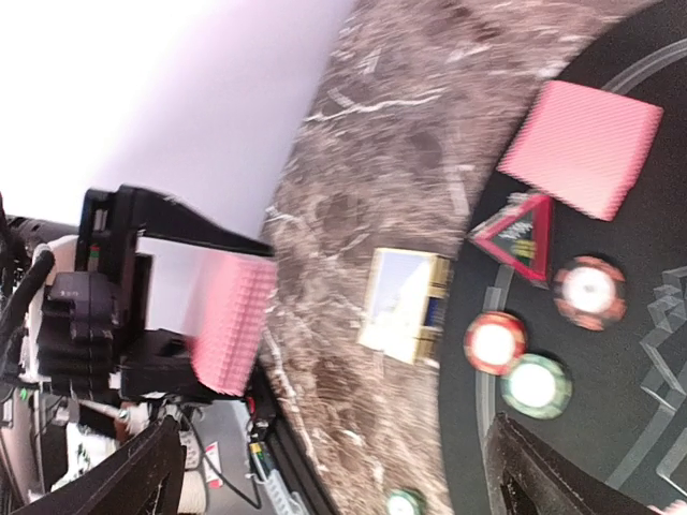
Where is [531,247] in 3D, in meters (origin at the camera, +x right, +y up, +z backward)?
(0.134, 0.007, -0.225)

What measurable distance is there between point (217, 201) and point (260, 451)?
16.25 inches

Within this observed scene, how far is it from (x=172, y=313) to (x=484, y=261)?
1.981 feet

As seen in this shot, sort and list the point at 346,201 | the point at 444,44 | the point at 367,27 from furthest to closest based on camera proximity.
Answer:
the point at 367,27
the point at 346,201
the point at 444,44

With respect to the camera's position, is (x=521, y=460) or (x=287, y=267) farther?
(x=287, y=267)

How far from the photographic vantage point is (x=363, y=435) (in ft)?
1.087

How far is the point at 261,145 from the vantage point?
599 millimetres

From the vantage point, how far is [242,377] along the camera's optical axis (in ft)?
0.509

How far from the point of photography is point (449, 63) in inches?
12.69

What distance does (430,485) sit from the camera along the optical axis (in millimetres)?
254

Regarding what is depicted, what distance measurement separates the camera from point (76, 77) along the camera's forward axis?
0.411 meters

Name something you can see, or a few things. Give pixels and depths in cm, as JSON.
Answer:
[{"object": "deck", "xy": [231, 323], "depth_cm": 15.4}, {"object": "card box", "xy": [407, 306], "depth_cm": 29.3}]

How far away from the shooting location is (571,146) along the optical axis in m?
0.206

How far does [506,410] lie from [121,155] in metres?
0.592

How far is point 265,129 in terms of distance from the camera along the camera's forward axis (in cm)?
59.1

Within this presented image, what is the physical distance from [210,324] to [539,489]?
15.5 centimetres

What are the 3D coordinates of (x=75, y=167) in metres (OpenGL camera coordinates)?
(-0.403, 0.141, -0.466)

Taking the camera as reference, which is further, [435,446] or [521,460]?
[435,446]
